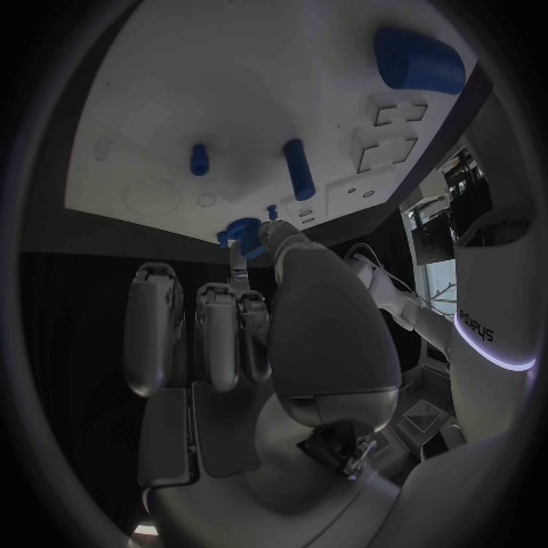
Q1. Could you work out the distance between pixel 246,170 and pixel 305,160? Answer in cm.
A1. 5.3

Q2. Give the depth of pixel 323,207 relative to the camera. Answer in cm.
A2. 26.2

Q3. Please report the distance between the lens and pixel 246,170. Answer in cm.
A3. 12.5

Q4. From the camera, how far is pixel 148,201? Answer in cm.
A4. 12.6

Q5. Range to pixel 305,160? Answer in cm.
A5. 10.4

Q6. Need depth of pixel 240,111 from the camera. Answer in cm.
A6. 7.2

Q7. Range to pixel 270,162? Answer in cm.
A7. 12.2

Q8. What's the z-distance of pixel 275,202 from the camera? Answer in cm.
A8. 22.0

